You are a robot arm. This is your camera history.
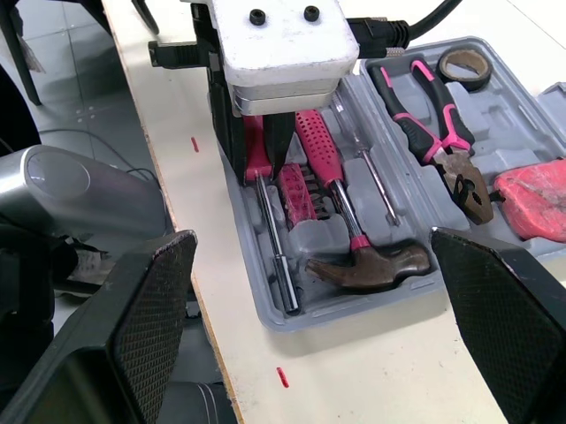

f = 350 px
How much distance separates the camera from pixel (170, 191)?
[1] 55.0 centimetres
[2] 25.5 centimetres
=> 2
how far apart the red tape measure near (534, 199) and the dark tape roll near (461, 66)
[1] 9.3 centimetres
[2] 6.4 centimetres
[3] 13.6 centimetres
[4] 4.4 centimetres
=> 3
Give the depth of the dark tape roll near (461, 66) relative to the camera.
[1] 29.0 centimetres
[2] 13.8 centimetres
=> 1
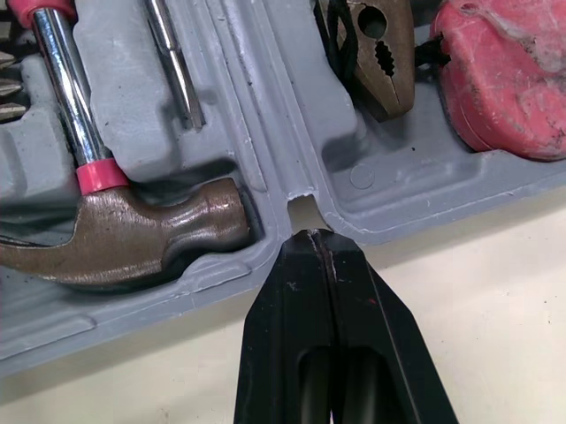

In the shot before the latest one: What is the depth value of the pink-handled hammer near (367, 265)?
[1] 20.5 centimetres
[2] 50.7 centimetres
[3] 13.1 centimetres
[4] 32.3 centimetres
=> 1
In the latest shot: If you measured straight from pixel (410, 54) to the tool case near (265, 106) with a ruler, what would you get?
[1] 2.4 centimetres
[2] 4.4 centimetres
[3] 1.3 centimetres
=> 2
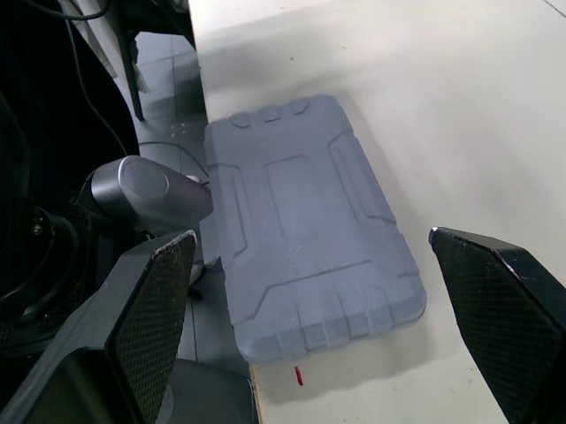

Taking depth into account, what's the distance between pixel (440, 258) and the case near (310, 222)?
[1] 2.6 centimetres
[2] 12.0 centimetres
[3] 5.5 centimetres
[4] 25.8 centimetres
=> 2
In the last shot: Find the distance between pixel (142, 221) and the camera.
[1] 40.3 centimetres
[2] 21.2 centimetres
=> 1
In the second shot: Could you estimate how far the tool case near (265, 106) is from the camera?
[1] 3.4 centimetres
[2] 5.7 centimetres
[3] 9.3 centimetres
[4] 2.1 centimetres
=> 3
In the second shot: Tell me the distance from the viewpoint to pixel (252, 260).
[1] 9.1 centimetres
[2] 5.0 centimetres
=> 1
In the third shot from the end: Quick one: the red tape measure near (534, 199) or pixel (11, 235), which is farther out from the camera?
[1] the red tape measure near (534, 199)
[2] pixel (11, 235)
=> 2
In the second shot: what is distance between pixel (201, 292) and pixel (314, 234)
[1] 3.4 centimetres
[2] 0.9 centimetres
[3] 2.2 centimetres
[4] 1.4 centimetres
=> 1
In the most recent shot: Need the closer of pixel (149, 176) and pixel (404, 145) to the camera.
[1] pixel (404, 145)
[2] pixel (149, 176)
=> 1
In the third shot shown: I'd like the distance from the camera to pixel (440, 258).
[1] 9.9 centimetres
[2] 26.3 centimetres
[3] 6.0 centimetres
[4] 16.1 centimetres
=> 1
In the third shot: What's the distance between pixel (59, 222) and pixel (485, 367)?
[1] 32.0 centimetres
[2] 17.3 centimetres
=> 1
